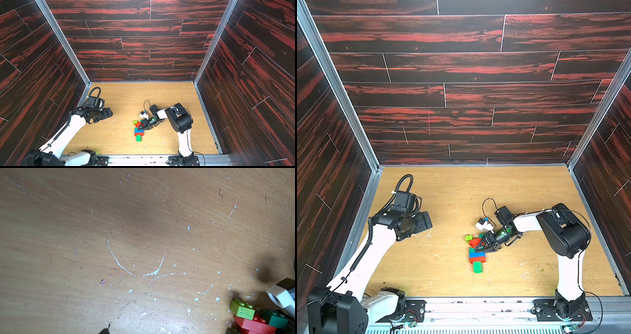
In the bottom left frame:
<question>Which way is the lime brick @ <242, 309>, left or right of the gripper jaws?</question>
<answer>right</answer>
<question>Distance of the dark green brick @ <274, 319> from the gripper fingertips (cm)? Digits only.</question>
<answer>28</answer>
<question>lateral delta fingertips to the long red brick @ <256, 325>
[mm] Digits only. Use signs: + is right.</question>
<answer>+188</answer>
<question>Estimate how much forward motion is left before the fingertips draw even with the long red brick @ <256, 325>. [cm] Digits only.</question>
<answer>11</answer>
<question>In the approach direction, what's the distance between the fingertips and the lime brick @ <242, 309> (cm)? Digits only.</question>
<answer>12</answer>
